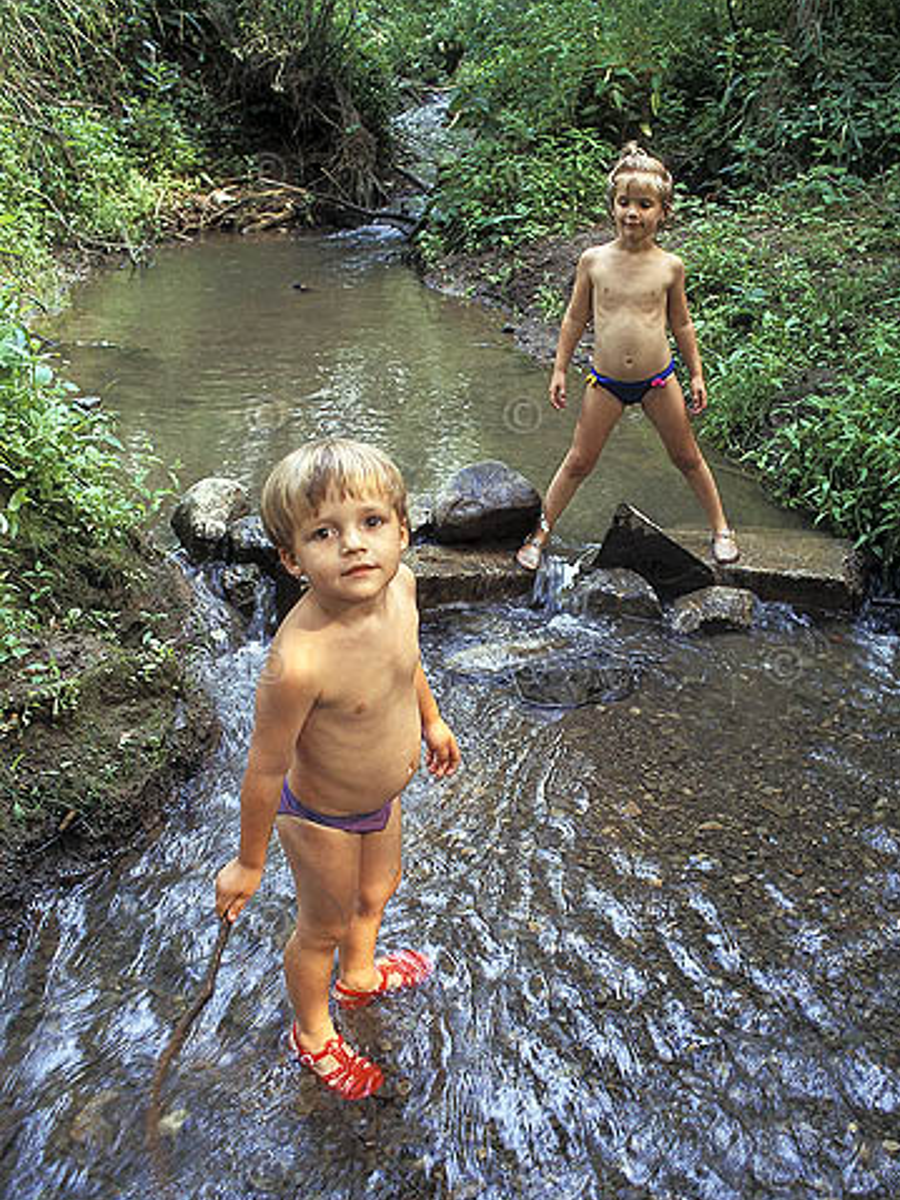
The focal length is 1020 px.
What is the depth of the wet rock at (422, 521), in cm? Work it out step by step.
Edges: (422, 494), (417, 541)
Real span ≈ 21.2 cm
Span in the image = √((422 − 417)² + (541 − 494)²) = 47 px
Depth = focal length × real span / span in the image = 1020 × 21.2 / 47 = 460.1 cm
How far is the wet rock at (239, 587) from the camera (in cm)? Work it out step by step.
Edges: (247, 564), (248, 618)
Real span ≈ 21.8 cm
Span in the image = √((248 − 247)² + (618 − 564)²) = 54 px
Depth = focal length × real span / span in the image = 1020 × 21.8 / 54 = 411.8 cm
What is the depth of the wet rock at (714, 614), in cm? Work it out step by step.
Edges: (664, 616), (754, 605)
Real span ≈ 37.1 cm
Span in the image = √((754 − 664)² + (616 − 605)²) = 91 px
Depth = focal length × real span / span in the image = 1020 × 37.1 / 91 = 415.8 cm
